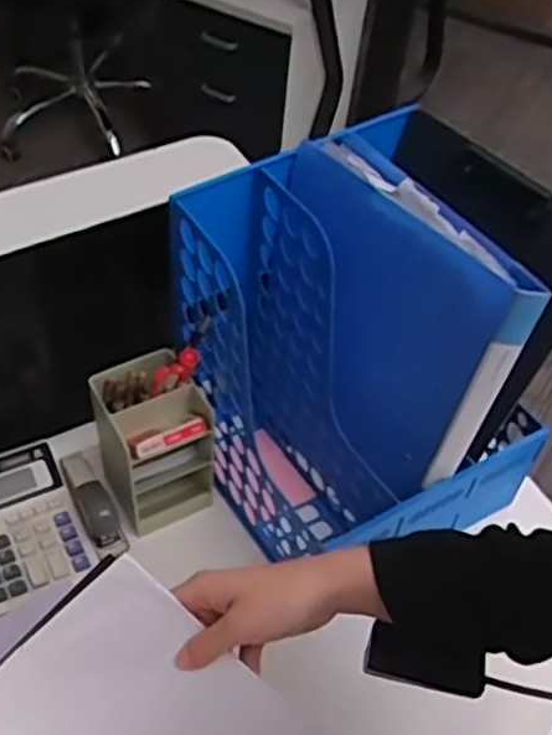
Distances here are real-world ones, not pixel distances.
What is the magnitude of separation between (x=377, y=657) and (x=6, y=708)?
0.743 feet

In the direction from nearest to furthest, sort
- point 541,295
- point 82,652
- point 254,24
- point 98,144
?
point 82,652
point 541,295
point 254,24
point 98,144

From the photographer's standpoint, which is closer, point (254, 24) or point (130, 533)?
point (130, 533)

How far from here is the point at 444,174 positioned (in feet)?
2.353

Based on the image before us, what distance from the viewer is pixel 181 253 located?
0.660 m

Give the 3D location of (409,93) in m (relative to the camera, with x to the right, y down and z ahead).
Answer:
(0.405, -0.843, 2.728)

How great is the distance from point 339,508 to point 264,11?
1.489 metres

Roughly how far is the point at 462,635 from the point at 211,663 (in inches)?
5.88

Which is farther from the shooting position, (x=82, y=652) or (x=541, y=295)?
(x=541, y=295)

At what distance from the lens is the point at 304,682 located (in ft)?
1.866

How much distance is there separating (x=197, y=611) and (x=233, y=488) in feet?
1.009

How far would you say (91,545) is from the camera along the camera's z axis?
73.4 cm

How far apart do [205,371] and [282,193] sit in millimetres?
171

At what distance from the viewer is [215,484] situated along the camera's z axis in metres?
0.808

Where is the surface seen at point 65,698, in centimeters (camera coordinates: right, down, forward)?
(-12.5, 19.8, 43.8)

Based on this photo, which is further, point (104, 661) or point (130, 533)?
point (130, 533)

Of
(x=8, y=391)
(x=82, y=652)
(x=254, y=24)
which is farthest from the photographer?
(x=254, y=24)

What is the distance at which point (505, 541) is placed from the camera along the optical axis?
18.35 inches

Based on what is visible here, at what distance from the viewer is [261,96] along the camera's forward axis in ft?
6.647

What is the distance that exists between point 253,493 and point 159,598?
0.279 m

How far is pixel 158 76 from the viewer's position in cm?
218.3

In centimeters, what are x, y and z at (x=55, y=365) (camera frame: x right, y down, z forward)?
(-24.2, 0.0, 84.7)

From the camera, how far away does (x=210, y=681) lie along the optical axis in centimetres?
46.1
